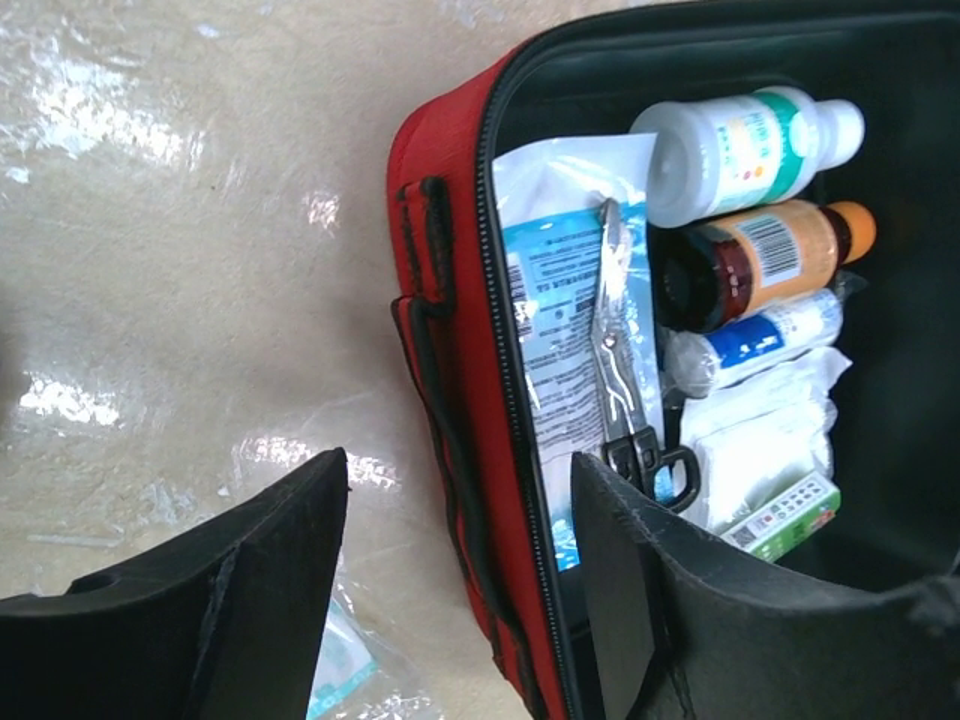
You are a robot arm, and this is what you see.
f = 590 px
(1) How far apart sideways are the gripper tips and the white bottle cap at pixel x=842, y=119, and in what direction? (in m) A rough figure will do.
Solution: Looks like 0.16m to the right.
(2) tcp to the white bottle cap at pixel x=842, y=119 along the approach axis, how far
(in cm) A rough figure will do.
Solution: 15cm along the approach axis.
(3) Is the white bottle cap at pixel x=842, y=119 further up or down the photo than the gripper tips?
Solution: In the photo, the white bottle cap at pixel x=842, y=119 appears further up.
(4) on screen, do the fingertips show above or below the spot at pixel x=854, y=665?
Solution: In the image, the fingertips are above the spot at pixel x=854, y=665.
